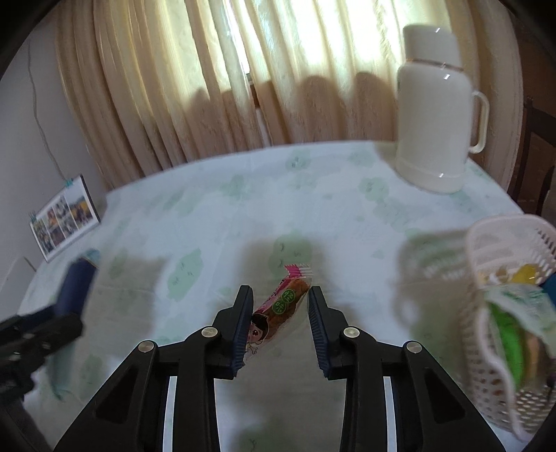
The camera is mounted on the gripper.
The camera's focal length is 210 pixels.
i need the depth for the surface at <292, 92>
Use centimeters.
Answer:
Approximately 60.3 cm
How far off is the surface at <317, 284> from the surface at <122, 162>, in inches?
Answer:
Approximately 47.5 in
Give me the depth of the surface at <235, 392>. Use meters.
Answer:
Approximately 0.124 m
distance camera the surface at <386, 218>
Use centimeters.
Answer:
Approximately 22.8 cm
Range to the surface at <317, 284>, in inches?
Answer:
Approximately 7.2 in
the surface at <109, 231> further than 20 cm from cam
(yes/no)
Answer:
Yes
